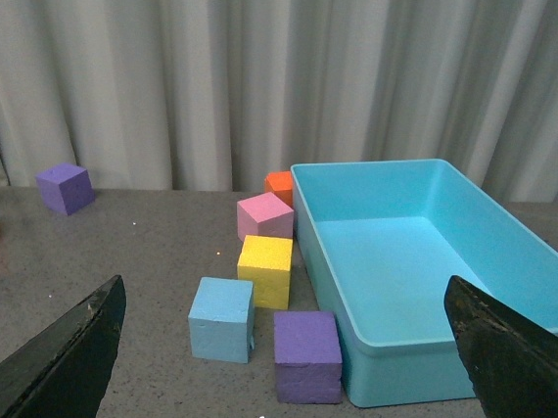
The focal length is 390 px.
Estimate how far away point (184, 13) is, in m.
0.575
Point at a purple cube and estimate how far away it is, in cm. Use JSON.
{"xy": [308, 355], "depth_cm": 33.8}
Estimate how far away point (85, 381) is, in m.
0.079
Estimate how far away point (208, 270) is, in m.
0.525
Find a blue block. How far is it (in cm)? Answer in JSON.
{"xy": [222, 320], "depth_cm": 37.6}
